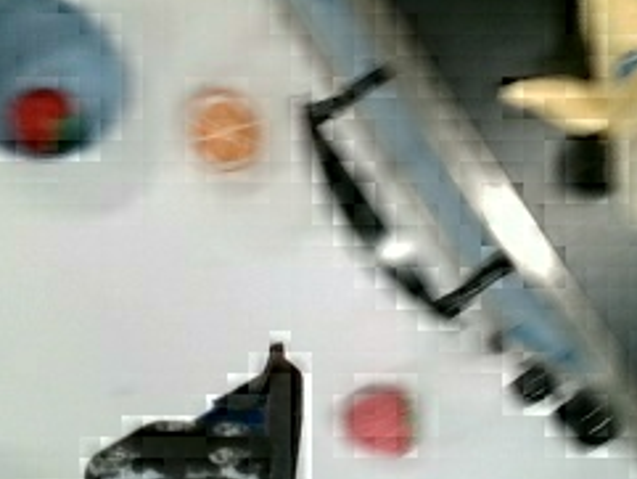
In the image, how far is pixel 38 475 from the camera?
1.839 feet

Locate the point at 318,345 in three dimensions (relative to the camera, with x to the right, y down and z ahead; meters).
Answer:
(0.000, 0.074, 0.568)

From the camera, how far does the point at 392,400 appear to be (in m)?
0.558

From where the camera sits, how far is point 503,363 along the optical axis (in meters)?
0.561

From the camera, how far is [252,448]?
117mm

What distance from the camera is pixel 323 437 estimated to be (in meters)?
0.563

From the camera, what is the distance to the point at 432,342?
0.564 meters

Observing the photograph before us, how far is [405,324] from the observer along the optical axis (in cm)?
56.6

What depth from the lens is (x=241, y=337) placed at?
570 millimetres

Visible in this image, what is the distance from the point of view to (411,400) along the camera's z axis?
1.844 ft
